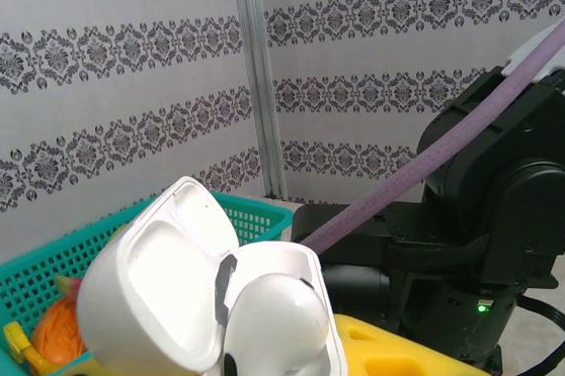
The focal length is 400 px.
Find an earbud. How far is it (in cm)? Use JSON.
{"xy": [277, 320], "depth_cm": 6.3}
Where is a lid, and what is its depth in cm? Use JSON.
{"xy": [174, 247], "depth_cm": 7.1}
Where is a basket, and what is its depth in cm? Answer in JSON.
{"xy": [17, 290], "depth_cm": 49.4}
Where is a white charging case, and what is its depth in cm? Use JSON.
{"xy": [159, 290], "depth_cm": 6.1}
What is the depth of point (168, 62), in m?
0.668
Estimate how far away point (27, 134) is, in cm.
50.5
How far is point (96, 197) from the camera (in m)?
0.590
